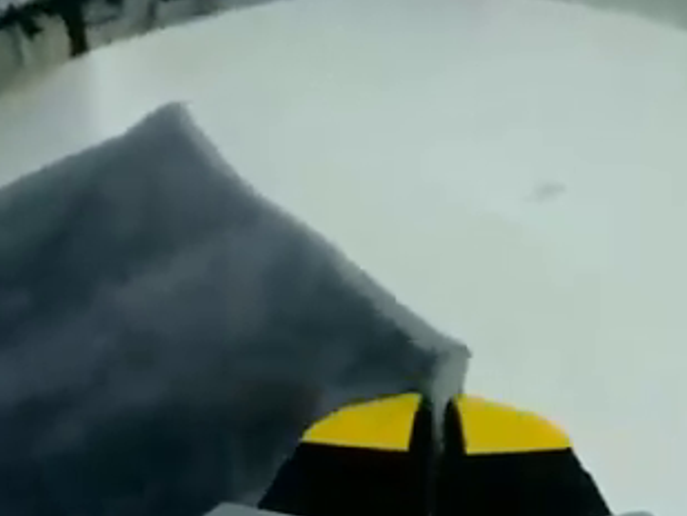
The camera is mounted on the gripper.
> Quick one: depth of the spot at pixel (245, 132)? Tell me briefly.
The depth is 34.9 cm.
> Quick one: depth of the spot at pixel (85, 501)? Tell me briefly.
The depth is 12.5 cm.
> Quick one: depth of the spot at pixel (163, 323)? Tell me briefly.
The depth is 19.1 cm.
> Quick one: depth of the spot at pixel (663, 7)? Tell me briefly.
The depth is 167.7 cm.
